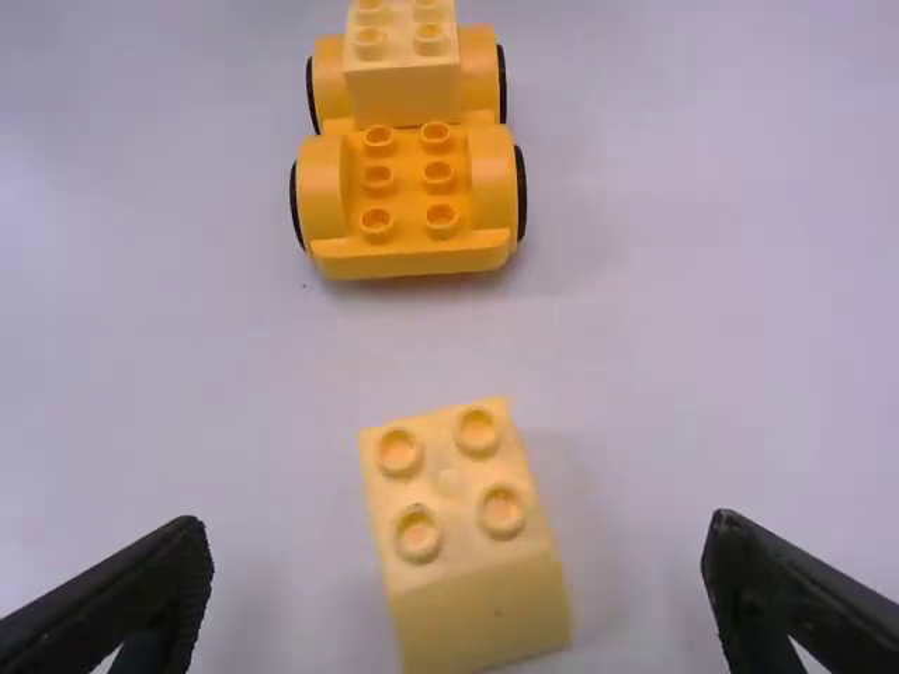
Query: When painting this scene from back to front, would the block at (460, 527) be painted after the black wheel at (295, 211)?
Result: yes
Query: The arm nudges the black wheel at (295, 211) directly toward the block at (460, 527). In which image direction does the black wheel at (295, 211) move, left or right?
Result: right
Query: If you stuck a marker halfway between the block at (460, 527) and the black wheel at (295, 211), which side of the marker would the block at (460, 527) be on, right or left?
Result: right
